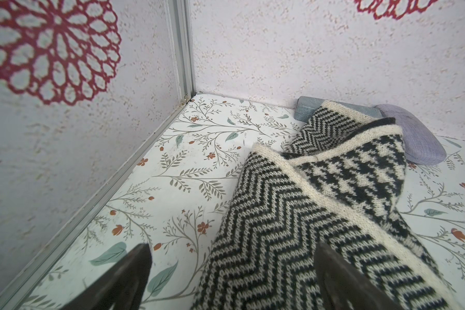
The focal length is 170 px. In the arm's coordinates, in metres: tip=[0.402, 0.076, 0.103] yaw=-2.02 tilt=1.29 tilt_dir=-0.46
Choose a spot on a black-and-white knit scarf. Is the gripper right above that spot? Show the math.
Black-and-white knit scarf: pixel (282, 228)
Spot straight below the gripper: (235, 286)
Error right in the picture ≈ 0.048 m
Error up in the picture ≈ 0.044 m
Picture right, in the arm's axes = (cos(yaw), sin(yaw)) = (cos(-2.02), sin(-2.02)) = (-0.434, -0.901)
Picture up, in the arm's axes = (-sin(yaw), cos(yaw)) = (0.901, -0.434)
Move = error right · picture right + error up · picture up = 0.048 · (-0.434, -0.901) + 0.044 · (0.901, -0.434) = (0.019, -0.062) m
New position = tip + move = (0.402, 0.076) + (0.019, -0.062) = (0.421, 0.014) m
Distance to move = √(0.019² + (-0.062)²) = 0.065 m
Lined up (within 0.02 m)? 0.065 ≥ 0.02, so no
